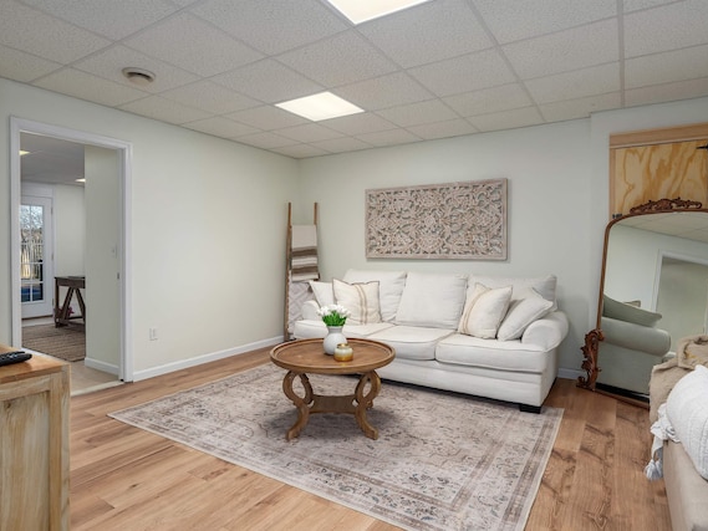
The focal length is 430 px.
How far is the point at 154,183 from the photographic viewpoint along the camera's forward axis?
3.93 meters

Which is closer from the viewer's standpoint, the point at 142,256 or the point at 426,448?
the point at 426,448

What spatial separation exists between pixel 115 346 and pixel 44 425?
10.0ft

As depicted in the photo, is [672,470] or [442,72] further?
[442,72]

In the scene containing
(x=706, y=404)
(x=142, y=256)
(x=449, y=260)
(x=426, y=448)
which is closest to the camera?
(x=706, y=404)

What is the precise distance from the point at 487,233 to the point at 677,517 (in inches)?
124

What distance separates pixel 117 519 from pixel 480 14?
289cm

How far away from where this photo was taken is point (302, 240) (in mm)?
5343

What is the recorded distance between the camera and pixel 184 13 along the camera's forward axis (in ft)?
7.03

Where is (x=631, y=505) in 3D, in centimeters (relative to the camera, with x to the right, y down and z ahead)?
(126, 109, 196)

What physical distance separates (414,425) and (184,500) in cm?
145

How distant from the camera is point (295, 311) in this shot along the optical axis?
5296mm

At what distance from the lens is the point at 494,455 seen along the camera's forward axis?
2438 millimetres

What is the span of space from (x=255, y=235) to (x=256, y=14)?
3071mm

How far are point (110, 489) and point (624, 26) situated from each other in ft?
11.5

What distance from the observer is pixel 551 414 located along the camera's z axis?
3051 mm

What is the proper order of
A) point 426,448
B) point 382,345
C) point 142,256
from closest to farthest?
1. point 426,448
2. point 382,345
3. point 142,256

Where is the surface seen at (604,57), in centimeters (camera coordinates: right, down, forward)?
(152, -126, 262)

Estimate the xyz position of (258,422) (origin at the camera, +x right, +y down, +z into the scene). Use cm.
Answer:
(-64, 105, 288)

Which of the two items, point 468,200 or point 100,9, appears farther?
point 468,200

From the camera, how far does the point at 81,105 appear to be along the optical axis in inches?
134

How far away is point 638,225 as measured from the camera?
343 centimetres

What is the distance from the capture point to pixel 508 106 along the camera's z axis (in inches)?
138
